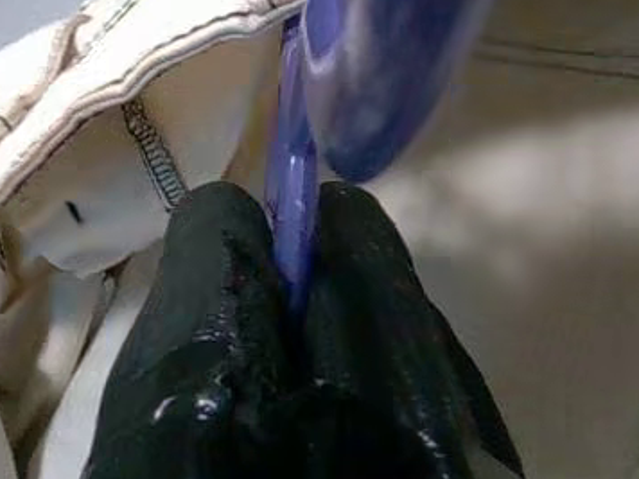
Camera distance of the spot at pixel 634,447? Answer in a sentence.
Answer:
I'd estimate 15.3 centimetres.
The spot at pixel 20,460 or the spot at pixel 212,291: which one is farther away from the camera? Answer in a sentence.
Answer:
The spot at pixel 20,460 is deeper.
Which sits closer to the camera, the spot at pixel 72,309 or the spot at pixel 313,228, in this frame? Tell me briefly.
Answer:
Should be the spot at pixel 313,228.
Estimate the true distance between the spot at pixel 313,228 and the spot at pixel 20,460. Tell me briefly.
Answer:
Straight line: 20.1 centimetres.
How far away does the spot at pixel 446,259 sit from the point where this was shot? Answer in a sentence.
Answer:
The camera is 19.7 centimetres from the spot at pixel 446,259.
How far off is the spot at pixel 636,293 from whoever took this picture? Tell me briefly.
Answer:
Roughly 16.6 centimetres.
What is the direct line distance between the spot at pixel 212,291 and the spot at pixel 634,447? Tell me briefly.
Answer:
About 11.5 centimetres, straight-line.
